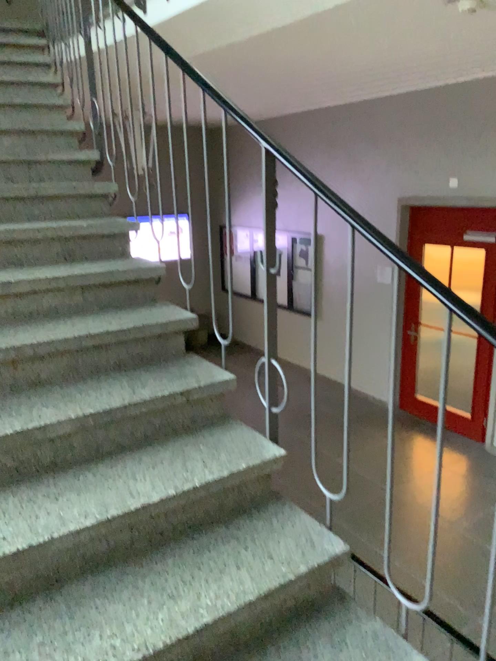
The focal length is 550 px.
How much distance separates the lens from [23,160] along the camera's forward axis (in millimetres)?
2908

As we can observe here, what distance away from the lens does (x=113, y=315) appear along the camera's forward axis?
7.05ft

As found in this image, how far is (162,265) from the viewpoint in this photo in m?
2.28

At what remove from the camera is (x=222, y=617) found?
4.24 ft

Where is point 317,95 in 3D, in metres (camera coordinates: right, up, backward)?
(0.62, 2.00, -4.83)

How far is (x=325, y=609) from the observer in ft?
4.97

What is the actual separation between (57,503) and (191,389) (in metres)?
0.54

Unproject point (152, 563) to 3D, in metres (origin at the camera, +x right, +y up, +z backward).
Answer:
(-0.25, -0.64, -1.48)

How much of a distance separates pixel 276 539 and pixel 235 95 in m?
4.02

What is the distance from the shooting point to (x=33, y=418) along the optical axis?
1640 millimetres

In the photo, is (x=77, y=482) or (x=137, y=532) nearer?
(x=137, y=532)

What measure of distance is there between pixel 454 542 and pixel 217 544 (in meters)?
3.26

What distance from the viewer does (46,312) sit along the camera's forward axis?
212 cm

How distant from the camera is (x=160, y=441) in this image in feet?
5.89

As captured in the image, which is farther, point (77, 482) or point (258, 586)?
point (77, 482)

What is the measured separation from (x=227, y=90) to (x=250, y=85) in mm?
194

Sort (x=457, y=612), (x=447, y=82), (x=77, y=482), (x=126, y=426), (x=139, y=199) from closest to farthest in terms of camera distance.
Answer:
1. (x=77, y=482)
2. (x=126, y=426)
3. (x=139, y=199)
4. (x=457, y=612)
5. (x=447, y=82)

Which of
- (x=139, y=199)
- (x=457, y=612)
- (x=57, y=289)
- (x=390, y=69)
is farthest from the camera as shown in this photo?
(x=390, y=69)

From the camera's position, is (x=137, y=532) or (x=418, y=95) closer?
(x=137, y=532)

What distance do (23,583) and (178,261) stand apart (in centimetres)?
135

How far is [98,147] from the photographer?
2943 mm

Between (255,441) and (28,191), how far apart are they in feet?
5.70

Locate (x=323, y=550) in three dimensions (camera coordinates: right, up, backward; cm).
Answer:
(21, -62, -152)
